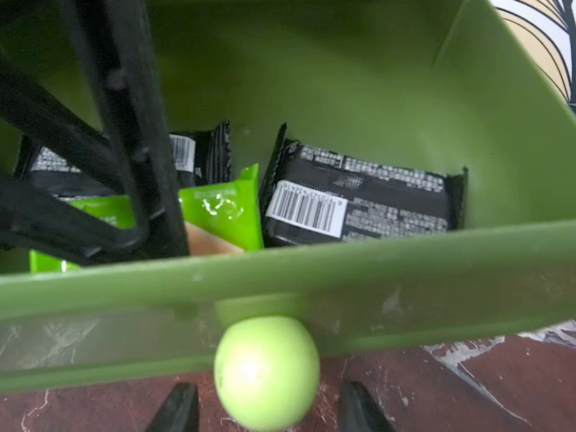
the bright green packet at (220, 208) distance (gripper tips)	0.051 metres.
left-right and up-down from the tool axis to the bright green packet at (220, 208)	Left 0.015 metres and up 0.036 metres.
